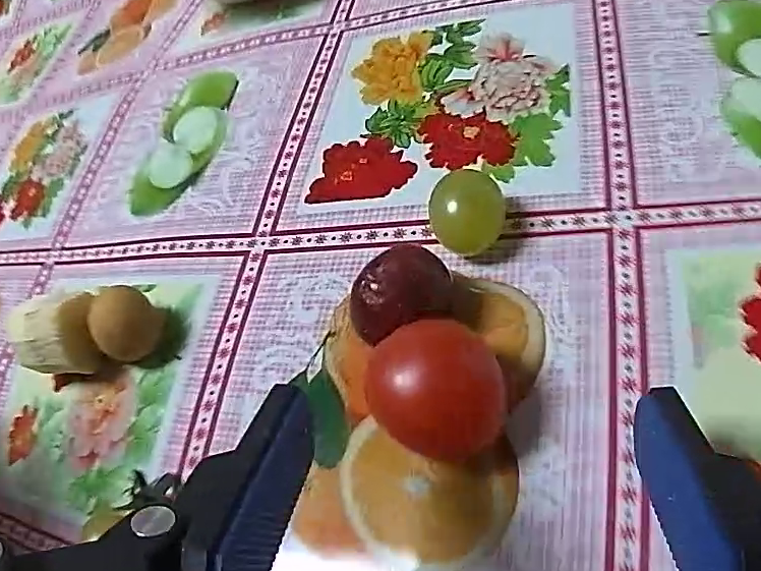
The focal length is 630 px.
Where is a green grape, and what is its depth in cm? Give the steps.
Location: (466, 211)
Edge pixels: (465, 169), (471, 258)
Apparent size = √((471 - 465)² + (258 - 169)²) = 89 px
Physical size ≈ 2.6 cm
Depth = focal length · physical size / apparent size = 630 · 2.6 / 89 = 18.4 cm
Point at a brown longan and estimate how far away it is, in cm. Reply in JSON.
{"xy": [123, 320], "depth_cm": 18.0}
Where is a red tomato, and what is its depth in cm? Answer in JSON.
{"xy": [435, 388], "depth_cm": 13.5}
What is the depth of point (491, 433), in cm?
13.7
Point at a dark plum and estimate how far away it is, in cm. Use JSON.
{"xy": [402, 290], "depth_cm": 15.6}
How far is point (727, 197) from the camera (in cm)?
17.5
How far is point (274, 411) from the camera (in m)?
0.10
